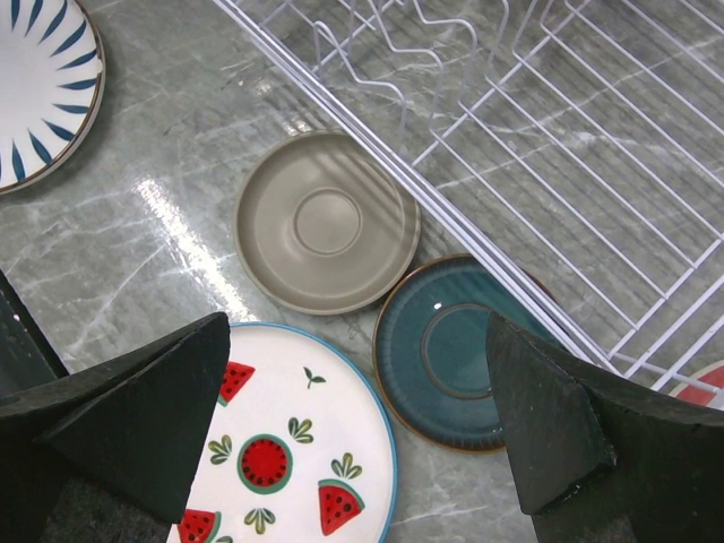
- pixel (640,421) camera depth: 0.063m.
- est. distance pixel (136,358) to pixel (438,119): 0.313m.
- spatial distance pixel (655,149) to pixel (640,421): 0.352m.
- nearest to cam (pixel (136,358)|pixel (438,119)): Pixel (136,358).
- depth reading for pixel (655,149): 0.342m.
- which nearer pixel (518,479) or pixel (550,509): Pixel (550,509).
